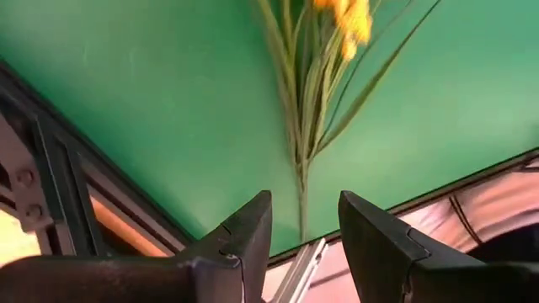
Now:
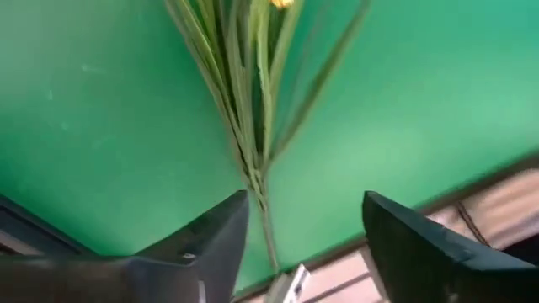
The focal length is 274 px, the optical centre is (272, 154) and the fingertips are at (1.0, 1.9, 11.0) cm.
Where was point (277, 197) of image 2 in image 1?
[315, 180]
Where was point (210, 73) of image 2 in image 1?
[284, 82]
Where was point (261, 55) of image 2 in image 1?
[325, 82]
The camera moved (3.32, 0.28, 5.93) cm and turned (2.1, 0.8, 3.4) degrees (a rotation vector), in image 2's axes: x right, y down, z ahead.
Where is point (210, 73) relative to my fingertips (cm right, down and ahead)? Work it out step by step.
In image 1: (284, 82)
Lens distortion: small
Without the rotation = (284, 82) rotated by (-2.1, -0.8, -3.4) degrees = (276, 92)
Disparity in x = 276 - 210 = 66 px
Pixels from centre = 276 - 272 = 4 px
Depth = (focal length * move right - pixels from centre * move ahead) / disparity = (274 * 3.32 - 4 * 5.93) / 66 = (909.68 - 23.72) / 66 = 885.96 / 66 = 13.4 cm
Right of the camera = (x - centre x) * depth / focal length = (210 - 272) * 13.4 / 274 = -3.0 cm
Down from the camera = (y - centre y) * depth / focal length = (73 - 154) * 13.4 / 274 = -4.0 cm
Offset = (right, down, depth) - fingertips = (-3.0, -4.0, 13.4) - (1.0, 1.9, 11.0) = (-4.0, -5.9, 2.4) cm
Between the fingers? no
